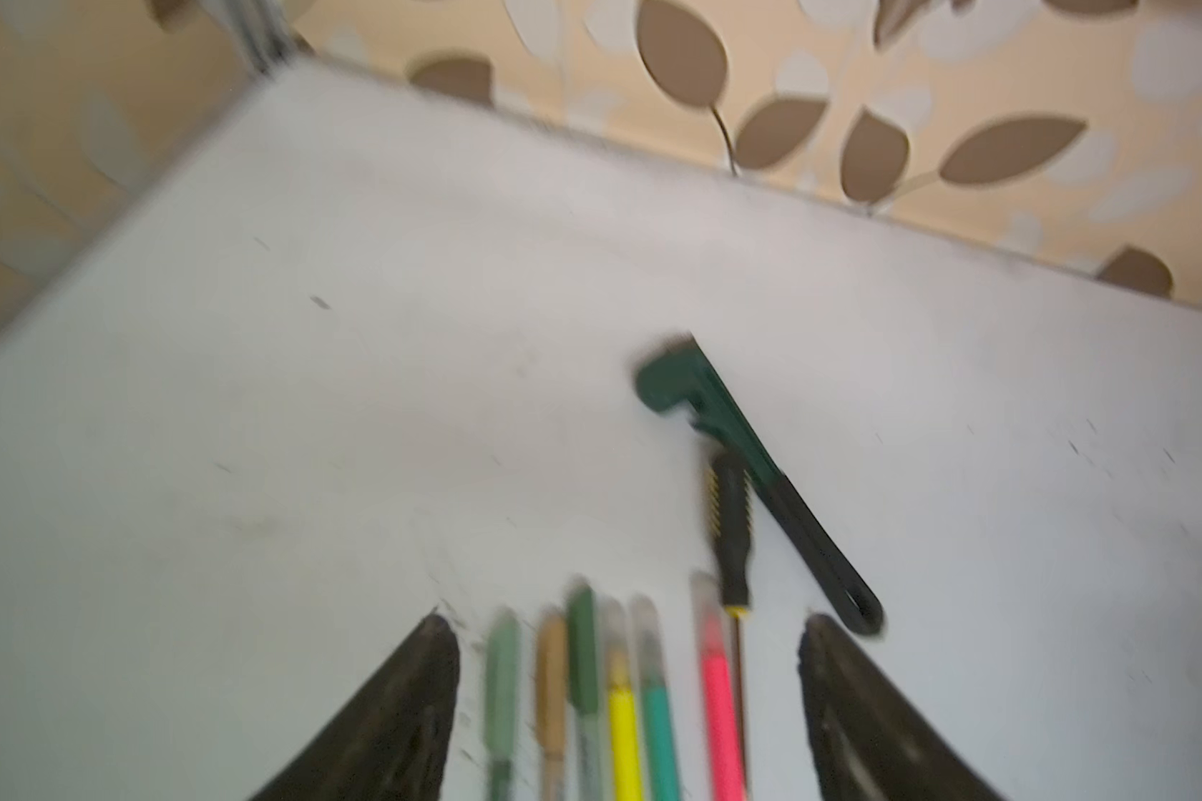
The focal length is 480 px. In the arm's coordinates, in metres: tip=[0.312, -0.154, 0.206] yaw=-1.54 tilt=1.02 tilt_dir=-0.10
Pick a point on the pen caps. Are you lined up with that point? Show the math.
Pen caps: at (582, 641)
Going straight down, the gripper lands at: (552, 671)
Error right in the picture ≈ 0.014 m
Error up in the picture ≈ 0.014 m
Picture right, in the arm's axes = (cos(yaw), sin(yaw)) = (cos(-1.54), sin(-1.54)) = (0.031, -1.000)
Picture up, in the arm's axes = (-sin(yaw), cos(yaw)) = (1.000, 0.031)
Move = error right * picture right + error up * picture up = 0.014 * (0.031, -1.000) + 0.014 * (1.000, 0.031) = (0.014, -0.014) m
New position = tip + move = (0.312, -0.154) + (0.014, -0.014) = (0.326, -0.168) m
Length of the move = sqrt(0.014^2 + (-0.014)^2) = 0.01980 m
Lined up (within 0.02 m)? 0.01980 < 0.02, so yes
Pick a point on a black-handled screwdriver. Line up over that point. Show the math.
Black-handled screwdriver: at (728, 537)
Going straight down, the gripper lands at: (552, 671)
Error right in the picture ≈ 0.100 m
Error up in the picture ≈ 0.065 m
Picture right, in the arm's axes = (cos(yaw), sin(yaw)) = (cos(-1.54), sin(-1.54)) = (0.031, -1.000)
Picture up, in the arm's axes = (-sin(yaw), cos(yaw)) = (1.000, 0.031)
Move = error right * picture right + error up * picture up = 0.100 * (0.031, -1.000) + 0.065 * (1.000, 0.031) = (0.068, -0.098) m
New position = tip + move = (0.312, -0.154) + (0.068, -0.098) = (0.380, -0.252) m
Length of the move = sqrt(0.068^2 + (-0.098)^2) = 0.119 m
Lined up to begin with (within 0.02 m)? 0.119 >= 0.02, so no
